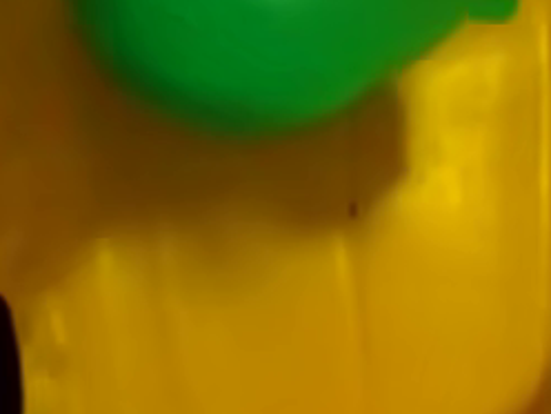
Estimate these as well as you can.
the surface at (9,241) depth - 17.8 cm.
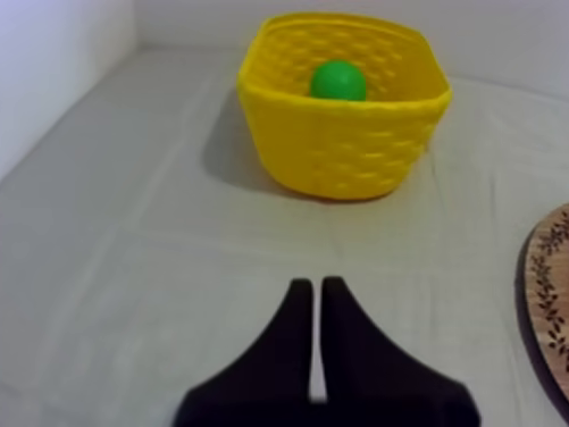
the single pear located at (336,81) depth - 47.8 cm.
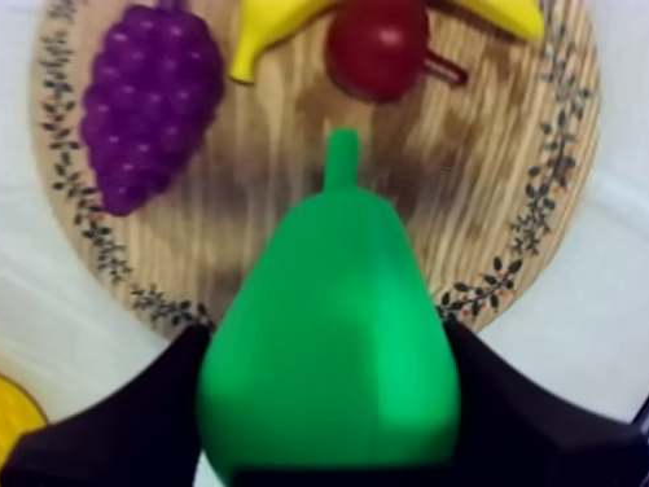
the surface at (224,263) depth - 29.5 cm.
